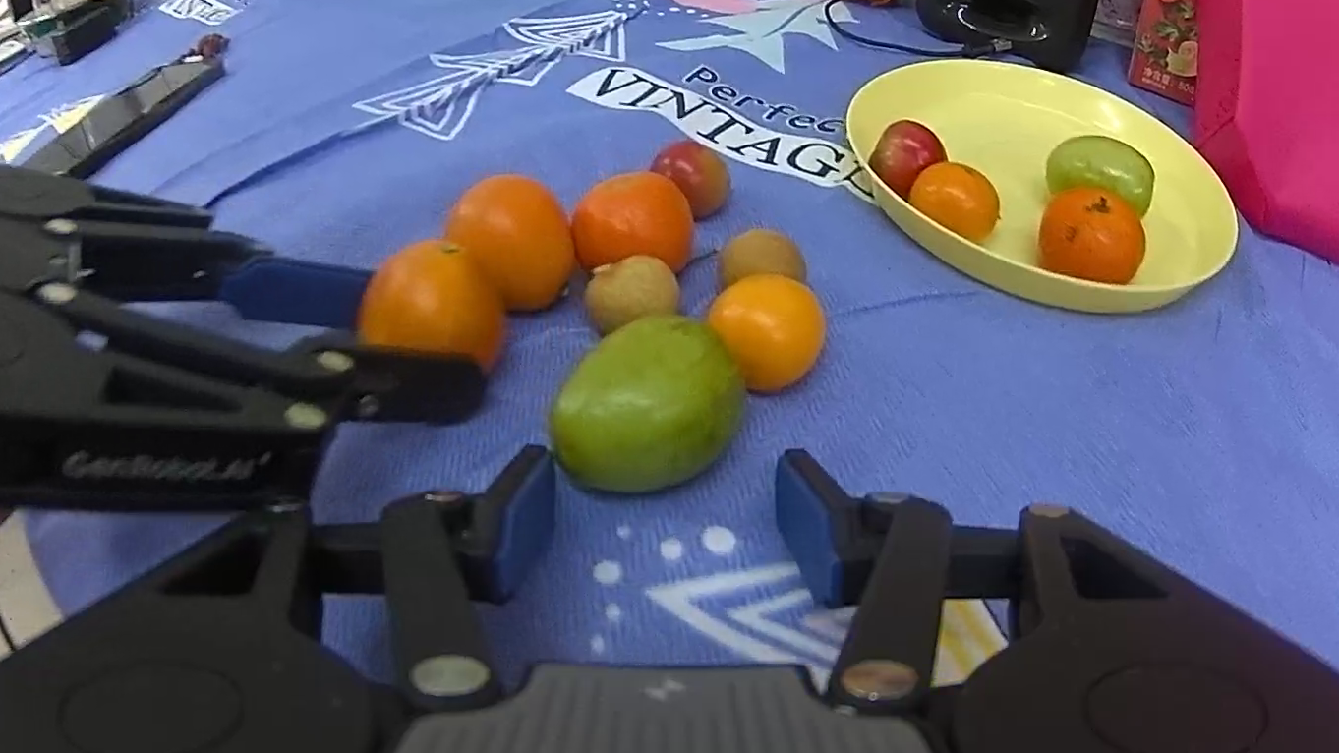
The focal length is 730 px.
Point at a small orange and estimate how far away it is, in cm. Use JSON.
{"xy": [766, 319], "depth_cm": 19.2}
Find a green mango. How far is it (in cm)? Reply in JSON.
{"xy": [646, 413], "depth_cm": 15.4}
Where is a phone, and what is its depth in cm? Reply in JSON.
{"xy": [154, 98], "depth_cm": 38.5}
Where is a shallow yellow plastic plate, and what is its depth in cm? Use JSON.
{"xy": [1001, 120], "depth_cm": 34.2}
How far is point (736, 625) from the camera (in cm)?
13.6
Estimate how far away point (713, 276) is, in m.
0.246
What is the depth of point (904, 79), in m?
0.341
